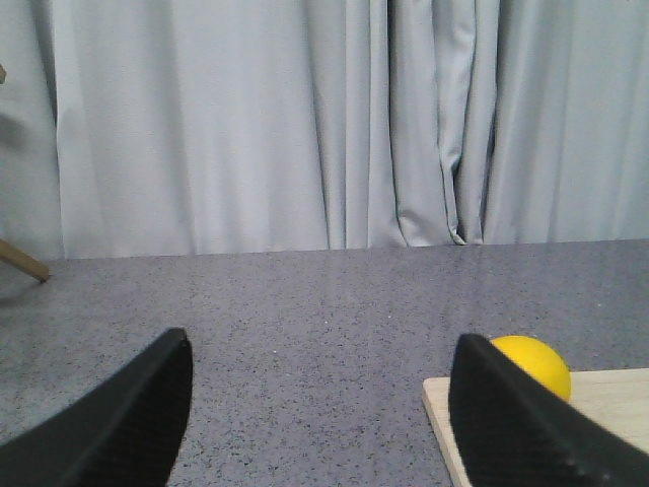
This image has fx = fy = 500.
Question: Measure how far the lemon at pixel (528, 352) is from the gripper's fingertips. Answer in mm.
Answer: 289

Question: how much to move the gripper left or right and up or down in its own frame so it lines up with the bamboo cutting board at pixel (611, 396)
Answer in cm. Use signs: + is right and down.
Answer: (23.6, 20.3)

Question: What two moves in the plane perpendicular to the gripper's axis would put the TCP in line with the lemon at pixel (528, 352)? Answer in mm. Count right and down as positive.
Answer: (149, 140)

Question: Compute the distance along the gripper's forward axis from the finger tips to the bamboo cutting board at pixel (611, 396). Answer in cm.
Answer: 23.4

